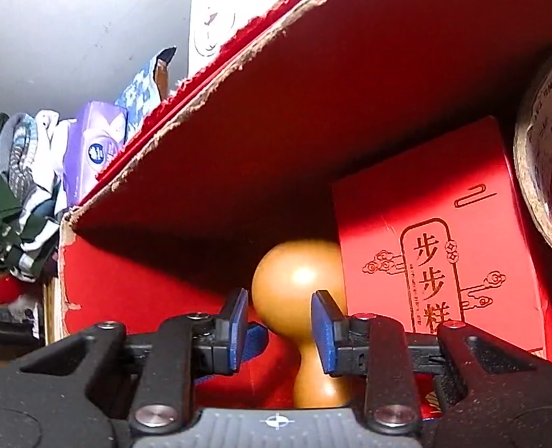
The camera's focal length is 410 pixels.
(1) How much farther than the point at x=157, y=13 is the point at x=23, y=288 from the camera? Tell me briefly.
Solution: About 291 mm further away.
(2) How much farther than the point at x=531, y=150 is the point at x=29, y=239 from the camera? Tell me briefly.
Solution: About 450 mm further away.
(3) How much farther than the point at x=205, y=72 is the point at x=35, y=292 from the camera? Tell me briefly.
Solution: About 705 mm further away.
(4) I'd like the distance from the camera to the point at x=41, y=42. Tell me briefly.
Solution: Around 526 mm.
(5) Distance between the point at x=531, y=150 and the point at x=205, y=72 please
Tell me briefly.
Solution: Straight line: 107 mm.
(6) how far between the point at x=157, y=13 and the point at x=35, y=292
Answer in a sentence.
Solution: They're about 679 mm apart.
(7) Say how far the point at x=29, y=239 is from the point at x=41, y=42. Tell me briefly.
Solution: Close to 317 mm.
